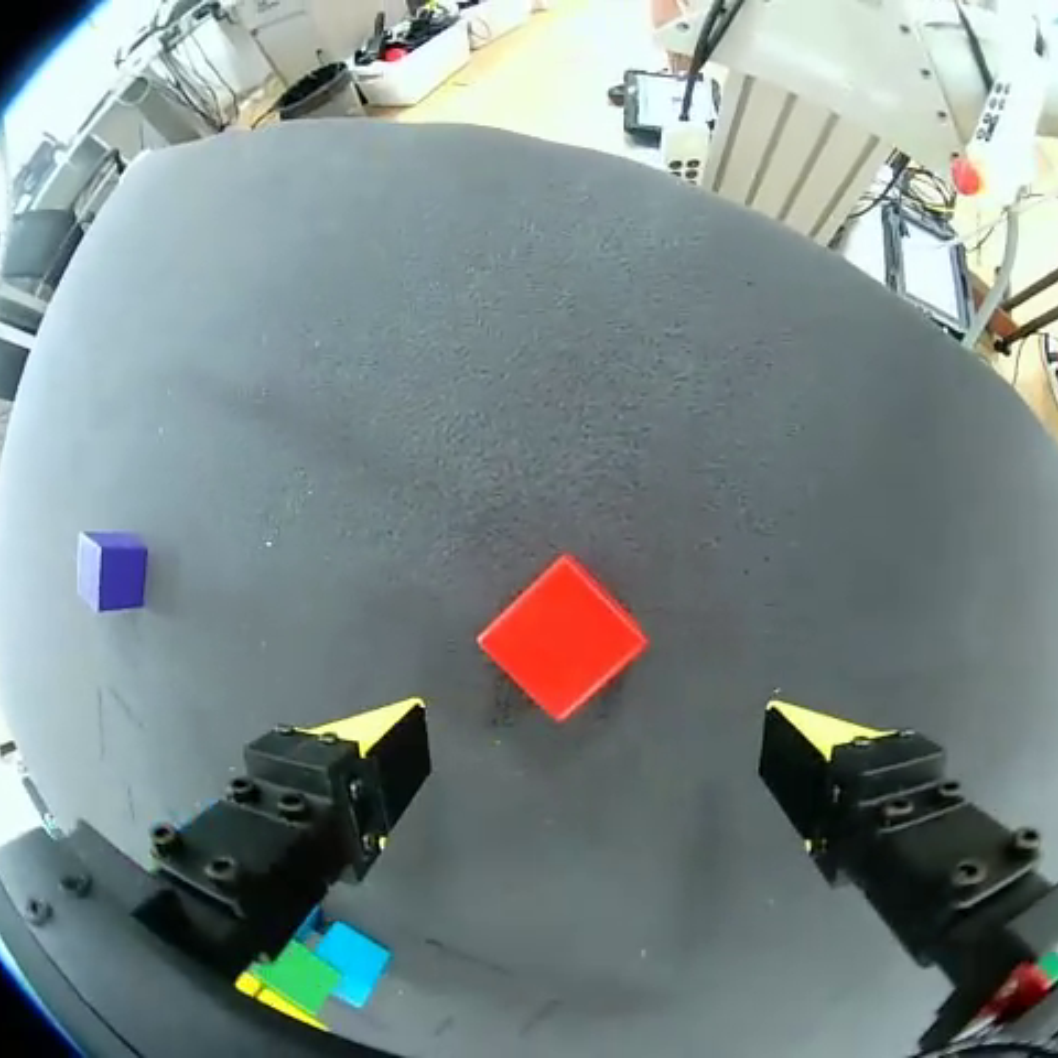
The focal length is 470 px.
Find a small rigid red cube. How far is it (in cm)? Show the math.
Position in the image: (563, 640)
Edges: (520, 684), (610, 594)
Span in pixels = √((610 - 520)² + (684 - 594)²) = 127 px
True span ≈ 3.1 cm
Distance from the camera = focal length × true span / span in pixels = 470 × 3.1 / 127 = 11.5 cm
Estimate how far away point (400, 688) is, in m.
0.138
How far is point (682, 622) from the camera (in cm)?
13.7
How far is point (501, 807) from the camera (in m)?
0.137
